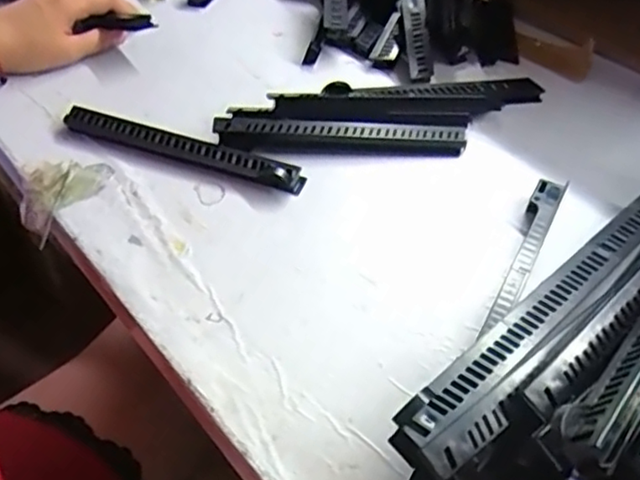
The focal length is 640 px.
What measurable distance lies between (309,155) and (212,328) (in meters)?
0.167

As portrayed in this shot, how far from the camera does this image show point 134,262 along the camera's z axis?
416 mm

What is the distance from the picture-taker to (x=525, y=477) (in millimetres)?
306

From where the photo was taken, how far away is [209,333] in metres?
0.382

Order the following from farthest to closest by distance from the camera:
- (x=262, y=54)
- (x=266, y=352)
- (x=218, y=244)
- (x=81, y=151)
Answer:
(x=262, y=54) → (x=81, y=151) → (x=218, y=244) → (x=266, y=352)

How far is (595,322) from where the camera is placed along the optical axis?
346 mm

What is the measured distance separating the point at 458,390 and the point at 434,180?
209 millimetres

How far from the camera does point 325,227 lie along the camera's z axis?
17.84 inches

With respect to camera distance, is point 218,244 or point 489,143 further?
point 489,143

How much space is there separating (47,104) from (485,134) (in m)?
0.364

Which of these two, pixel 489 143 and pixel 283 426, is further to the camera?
pixel 489 143

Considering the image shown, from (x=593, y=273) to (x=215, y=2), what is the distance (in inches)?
18.73

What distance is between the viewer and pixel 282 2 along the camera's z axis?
2.235 feet

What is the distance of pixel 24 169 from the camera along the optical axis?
472 millimetres

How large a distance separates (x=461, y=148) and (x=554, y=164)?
75 mm

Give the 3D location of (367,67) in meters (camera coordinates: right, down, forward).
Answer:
(0.044, -0.160, 0.593)

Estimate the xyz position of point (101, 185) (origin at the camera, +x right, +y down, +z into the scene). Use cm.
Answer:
(-15.8, -4.0, 46.4)

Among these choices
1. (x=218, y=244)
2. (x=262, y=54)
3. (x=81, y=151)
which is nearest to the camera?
(x=218, y=244)

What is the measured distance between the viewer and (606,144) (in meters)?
0.536

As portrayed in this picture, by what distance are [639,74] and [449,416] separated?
1.475 ft

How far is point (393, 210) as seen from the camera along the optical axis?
0.473 m

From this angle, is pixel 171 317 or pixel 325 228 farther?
pixel 325 228

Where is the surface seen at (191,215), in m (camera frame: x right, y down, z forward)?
(-0.090, -0.017, 0.450)
